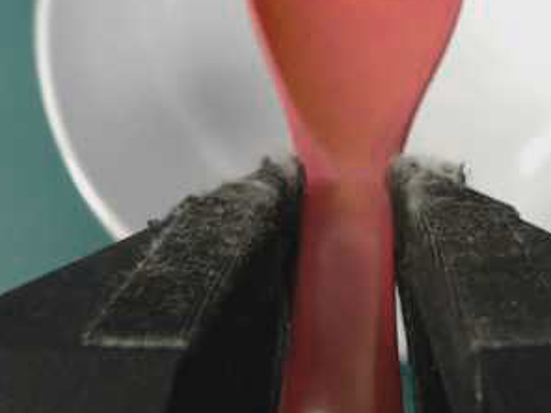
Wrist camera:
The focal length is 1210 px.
### distance from camera to the spoon located at column 354, row 47? A rough figure will do.
173 millimeters

### What's the depth to the point at column 220, row 53? A rough figure will do.
301 millimeters

### Camera distance of the point at column 26, row 4? A rough figure will do.
339 millimeters

### Would you say the point at column 499, row 209 or the point at column 419, row 73 is farther from the camera?
the point at column 419, row 73

### From where this photo was taken, how far away is the point at column 60, row 322? A rough figure will do.
95 millimeters

### I want to know how far the point at column 531, row 356 is from the camera. A rough figure will do.
85 millimeters

### Q: distance between the point at column 60, row 322 and the spoon located at column 354, row 47? A rough figure will do.
88 millimeters

